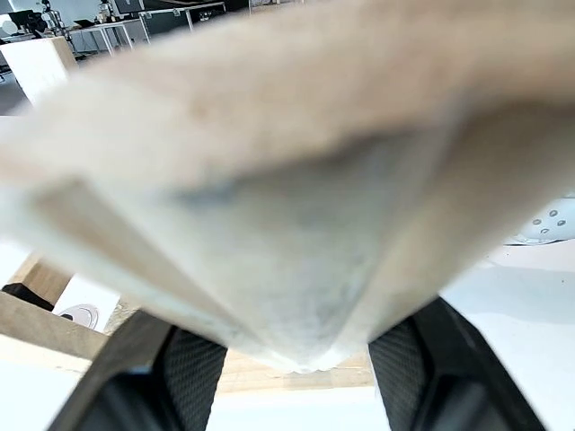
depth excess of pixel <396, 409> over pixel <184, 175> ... 2.5 cm
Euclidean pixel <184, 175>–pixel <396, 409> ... 7.2 cm
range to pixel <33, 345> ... 11.6 cm
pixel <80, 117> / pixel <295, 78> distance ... 4.2 cm
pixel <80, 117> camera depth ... 5.2 cm
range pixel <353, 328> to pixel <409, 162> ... 4.4 cm
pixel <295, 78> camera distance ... 4.9 cm
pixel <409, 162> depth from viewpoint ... 4.0 cm
